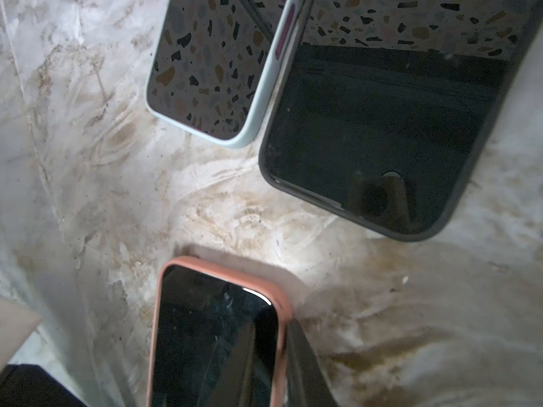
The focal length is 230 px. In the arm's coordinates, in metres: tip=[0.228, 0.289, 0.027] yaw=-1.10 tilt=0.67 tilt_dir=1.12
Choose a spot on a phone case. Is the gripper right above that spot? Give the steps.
Phone case: pixel (268, 289)
Spot straight below the gripper: (269, 332)
Gap right in the image ≈ -0.001 m
Gap up in the image ≈ 0.015 m
Image right, in the arm's axes = (cos(yaw), sin(yaw)) = (cos(-1.10), sin(-1.10)) = (0.454, -0.891)
Image up, in the arm's axes = (-sin(yaw), cos(yaw)) = (0.891, 0.454)
Move = gap right × image right + gap up × image up = -0.001 × (0.454, -0.891) + 0.015 × (0.891, 0.454) = (0.013, 0.008) m
Goal = tip + move = (0.228, 0.289) + (0.013, 0.008) = (0.241, 0.297) m
Distance to move = √(0.013² + 0.008²) = 0.015 m
Lined up (within 0.02 m)? 0.015 < 0.02, so yes
